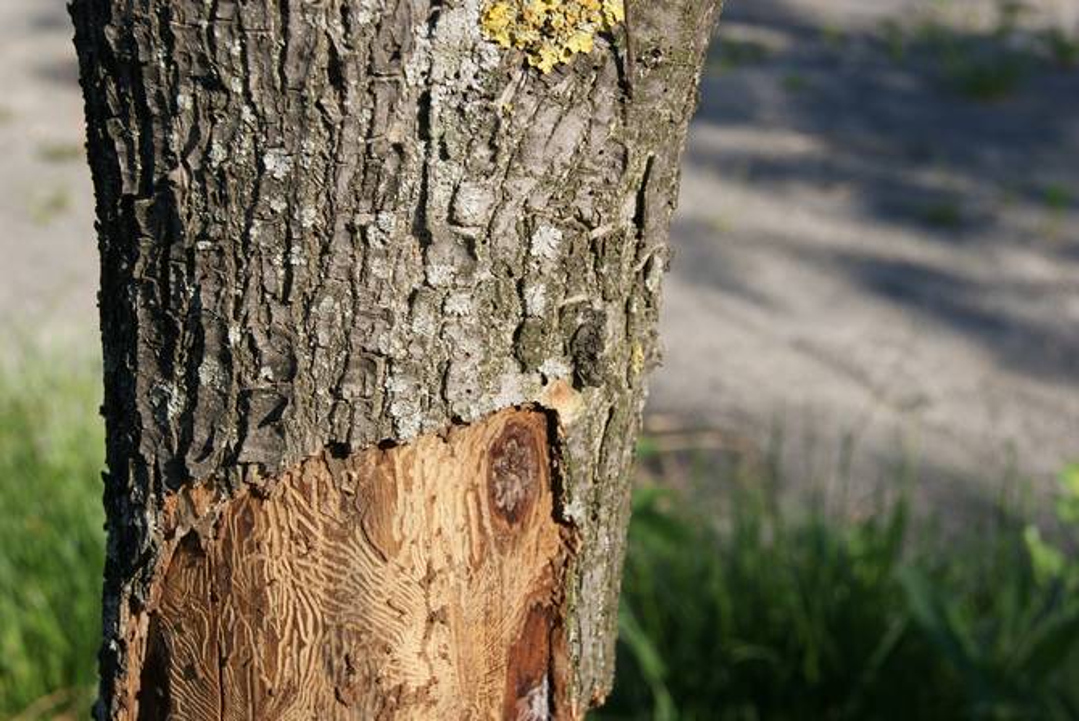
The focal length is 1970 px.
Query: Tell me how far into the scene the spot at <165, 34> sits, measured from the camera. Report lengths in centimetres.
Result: It's about 72.3 centimetres away.
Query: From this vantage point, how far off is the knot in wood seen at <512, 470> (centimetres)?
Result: 82.0 centimetres.
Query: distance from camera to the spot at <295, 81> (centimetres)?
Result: The spot at <295, 81> sits about 72.0 centimetres away.
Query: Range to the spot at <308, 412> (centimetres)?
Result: The depth is 77.4 centimetres.
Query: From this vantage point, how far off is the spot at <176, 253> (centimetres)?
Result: 75.5 centimetres or so.
